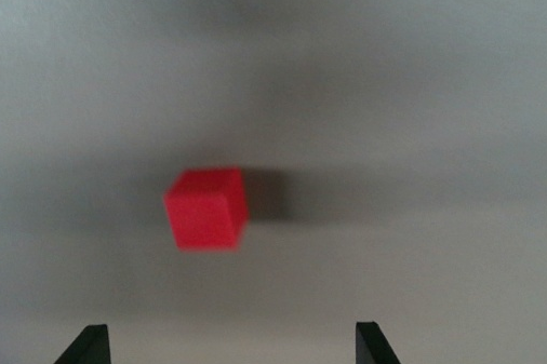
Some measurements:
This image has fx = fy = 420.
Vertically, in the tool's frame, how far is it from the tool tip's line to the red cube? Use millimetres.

37 up

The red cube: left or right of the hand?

left

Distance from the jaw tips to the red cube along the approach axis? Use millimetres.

67

